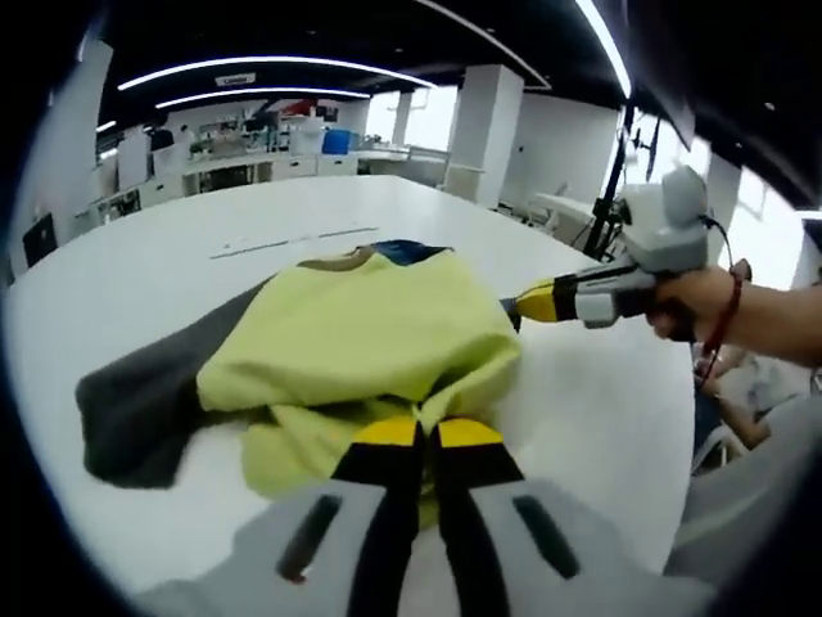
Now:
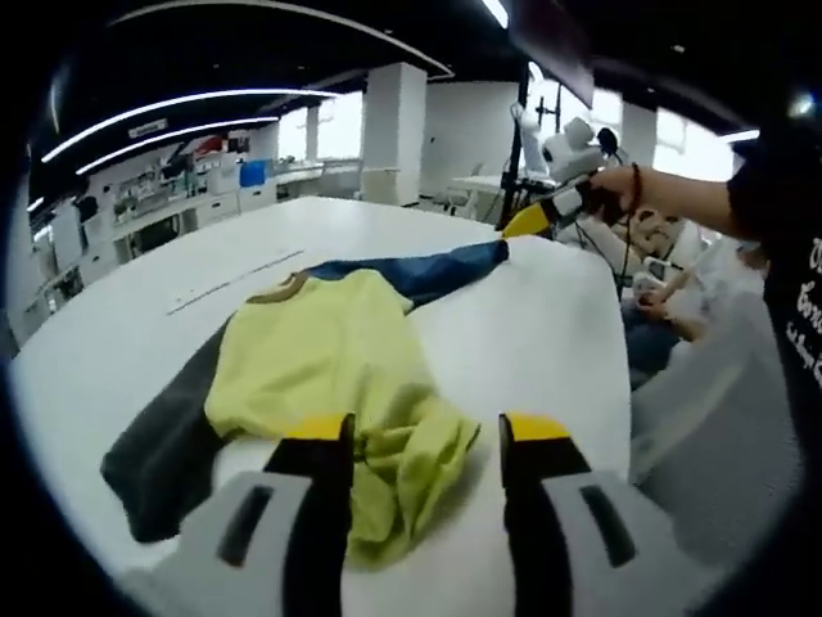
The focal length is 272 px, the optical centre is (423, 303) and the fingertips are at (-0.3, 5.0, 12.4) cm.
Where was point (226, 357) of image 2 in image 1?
[250, 319]
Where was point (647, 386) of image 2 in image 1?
[705, 476]
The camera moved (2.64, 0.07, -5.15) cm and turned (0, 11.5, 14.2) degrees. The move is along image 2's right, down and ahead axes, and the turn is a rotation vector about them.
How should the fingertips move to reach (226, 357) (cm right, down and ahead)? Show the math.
In image 1: (250, 319)
Lens distortion: too large to triangulate
Depth: about 22.3 cm
Right of the camera: about -20.4 cm
Down from the camera: about 5.6 cm
Offset = (right, down, depth) - fingertips = (-20.4, 5.6, 22.3) - (-0.3, 5.0, 12.4) = (-20.1, 0.6, 9.9) cm
Between the fingers? no
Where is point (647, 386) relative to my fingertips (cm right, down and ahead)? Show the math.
In image 1: (705, 476)
Lens distortion: too large to triangulate
Depth: about 20.9 cm
Right of the camera: about 24.4 cm
Down from the camera: about 8.9 cm
Offset = (right, down, depth) - fingertips = (24.4, 8.9, 20.9) - (-0.3, 5.0, 12.4) = (24.7, 3.9, 8.5) cm
Between the fingers? no
